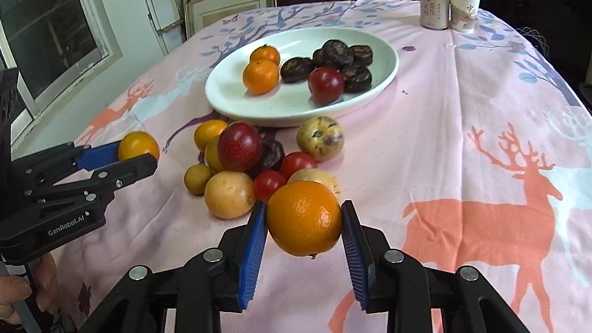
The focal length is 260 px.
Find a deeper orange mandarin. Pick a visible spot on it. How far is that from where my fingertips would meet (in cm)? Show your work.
Where the fingertips would meet: at (307, 213), depth ~ 12.9 cm
Deeper orange mandarin: at (304, 218), depth ~ 10.5 cm
Forward = object depth - fingertip depth = 10.5 - 12.9 = -2.4 cm
Right of the fingertips ~ -0.1 cm
Down from the fingertips ~ -0.5 cm
Straight-line distance = sqrt(forward**2 + right**2 + down**2) = sqrt((-2.4)**2 + (-0.1)**2 + (-0.5)**2) = 2.5 cm
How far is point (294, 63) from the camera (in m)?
0.329
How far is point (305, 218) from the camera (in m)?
0.105
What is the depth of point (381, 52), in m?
0.328
